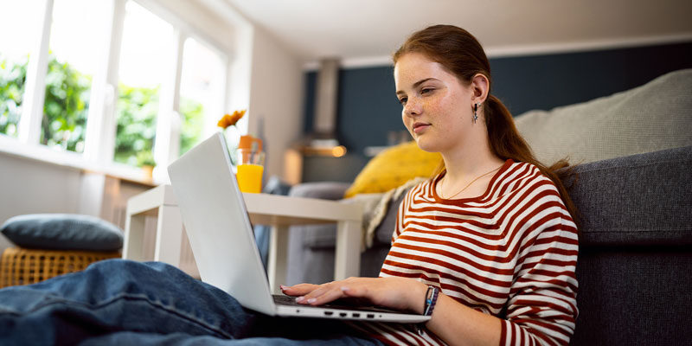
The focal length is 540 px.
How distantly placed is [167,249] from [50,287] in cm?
79

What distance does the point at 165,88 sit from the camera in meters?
4.33

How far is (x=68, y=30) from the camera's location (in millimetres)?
3475

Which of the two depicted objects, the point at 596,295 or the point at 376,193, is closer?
the point at 596,295

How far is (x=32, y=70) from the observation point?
126 inches

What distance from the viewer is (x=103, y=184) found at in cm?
342

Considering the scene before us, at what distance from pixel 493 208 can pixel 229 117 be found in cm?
90

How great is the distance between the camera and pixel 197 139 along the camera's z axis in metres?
4.73

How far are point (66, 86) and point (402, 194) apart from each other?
2637mm

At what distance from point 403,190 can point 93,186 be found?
7.85ft

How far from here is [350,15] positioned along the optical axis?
477cm

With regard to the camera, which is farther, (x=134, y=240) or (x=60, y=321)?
(x=134, y=240)

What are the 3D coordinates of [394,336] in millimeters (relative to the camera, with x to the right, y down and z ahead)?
(76, 258, 858)

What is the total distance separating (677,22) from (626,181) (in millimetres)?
4416

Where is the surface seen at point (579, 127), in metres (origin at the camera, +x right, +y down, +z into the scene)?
(0.72, -0.14, 1.66)

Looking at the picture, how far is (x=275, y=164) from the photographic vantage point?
5.62m

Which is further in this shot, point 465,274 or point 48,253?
point 48,253

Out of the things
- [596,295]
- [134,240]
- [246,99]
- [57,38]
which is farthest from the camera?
[246,99]

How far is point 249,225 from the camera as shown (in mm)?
698

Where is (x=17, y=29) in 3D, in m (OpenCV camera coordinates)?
(-1.91, -0.83, 3.15)

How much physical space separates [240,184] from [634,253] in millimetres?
1044

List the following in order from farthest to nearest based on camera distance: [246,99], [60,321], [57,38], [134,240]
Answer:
[246,99] → [57,38] → [134,240] → [60,321]

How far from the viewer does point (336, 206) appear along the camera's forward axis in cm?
170
